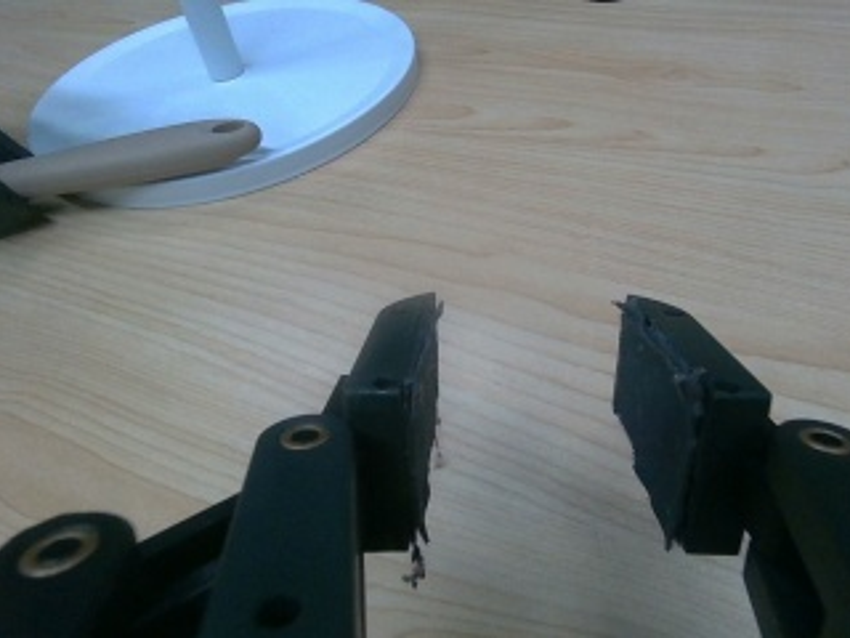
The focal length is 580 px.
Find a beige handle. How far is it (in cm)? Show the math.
Pixel: (184, 150)
Edge pixels: (7, 185), (260, 134)
Span in pixels = sqrt((260 - 7)^2 + (185 - 134)^2) = 258 px
Real span: about 10.6 cm
Distance = focal length * real span / span in pixels = 580 * 10.6 / 258 = 23.8 cm
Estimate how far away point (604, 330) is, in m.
0.187
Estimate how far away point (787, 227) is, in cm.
21.1
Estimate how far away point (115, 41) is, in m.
0.391
